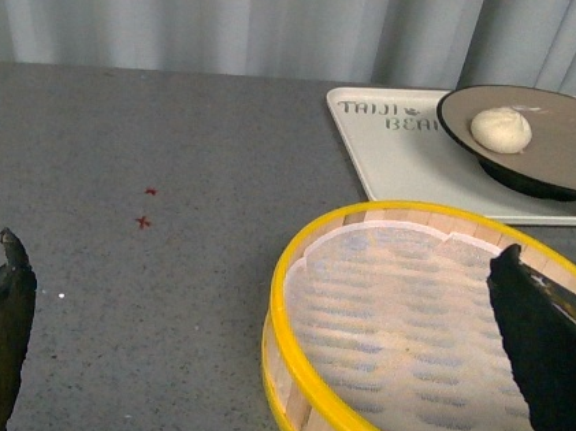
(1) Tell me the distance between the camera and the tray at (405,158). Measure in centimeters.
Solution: about 60.7 cm
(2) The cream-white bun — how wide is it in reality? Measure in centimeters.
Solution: about 6.1 cm
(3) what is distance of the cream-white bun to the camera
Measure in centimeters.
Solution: about 57.5 cm
